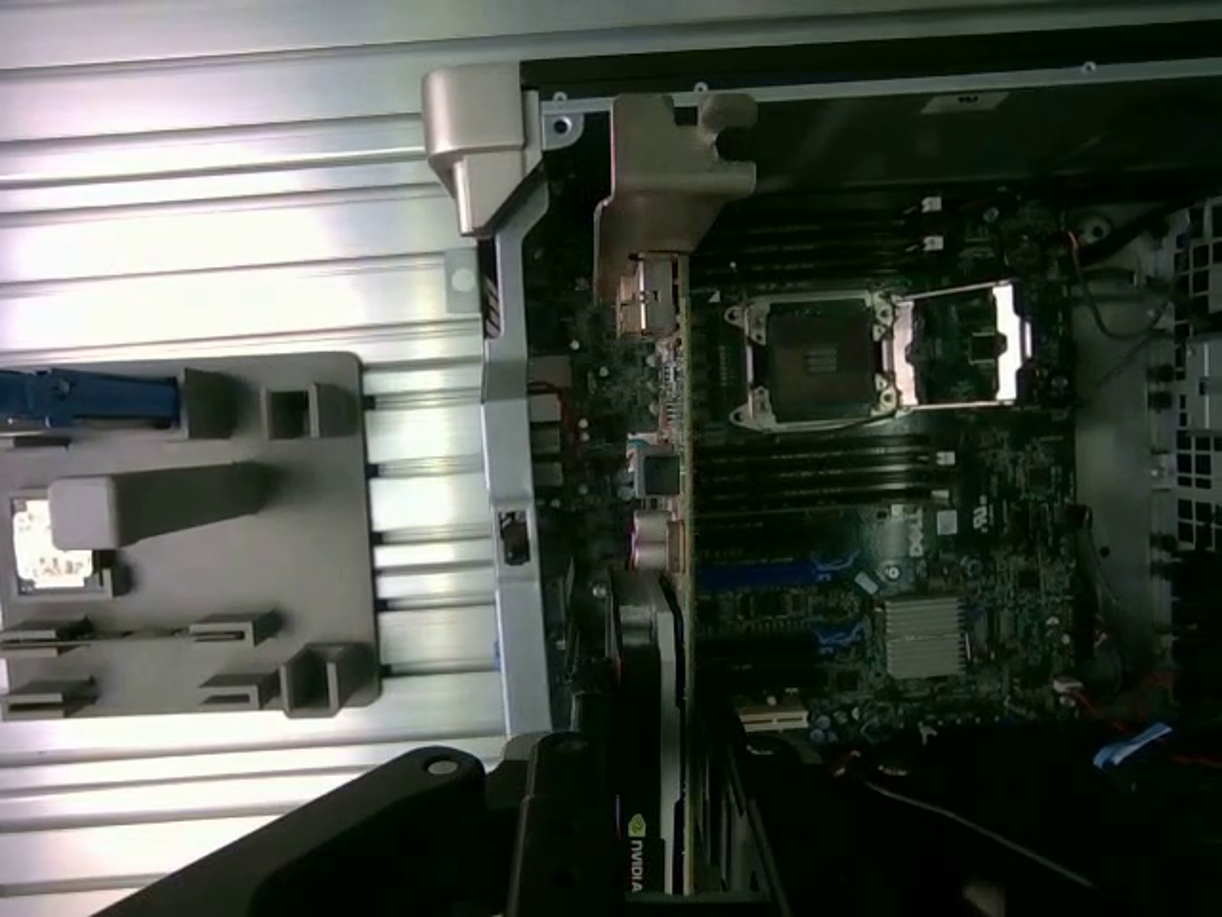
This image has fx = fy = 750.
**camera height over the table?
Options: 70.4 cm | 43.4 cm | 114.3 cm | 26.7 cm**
43.4 cm

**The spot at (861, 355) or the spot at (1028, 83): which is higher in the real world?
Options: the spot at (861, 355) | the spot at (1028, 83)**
the spot at (1028, 83)

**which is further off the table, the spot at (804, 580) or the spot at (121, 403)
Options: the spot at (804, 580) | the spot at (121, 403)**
the spot at (121, 403)

